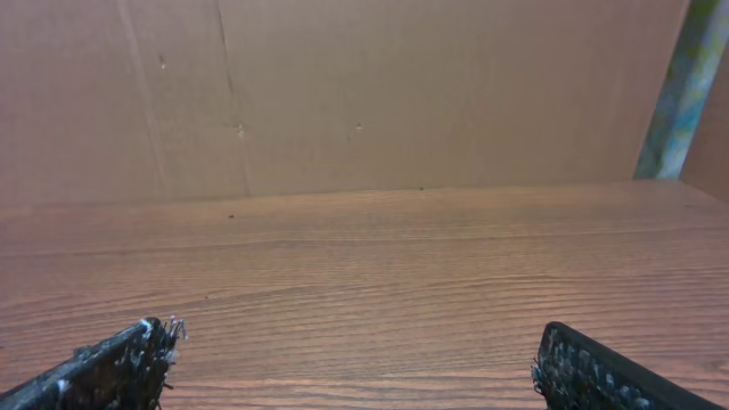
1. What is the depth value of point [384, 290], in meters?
0.397 m
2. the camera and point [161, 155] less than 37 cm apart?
no
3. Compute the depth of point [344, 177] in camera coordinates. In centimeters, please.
63.2 cm
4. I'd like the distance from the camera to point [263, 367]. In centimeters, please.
31.3 cm
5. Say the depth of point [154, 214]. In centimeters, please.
59.6 cm
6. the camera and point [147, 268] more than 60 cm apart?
no
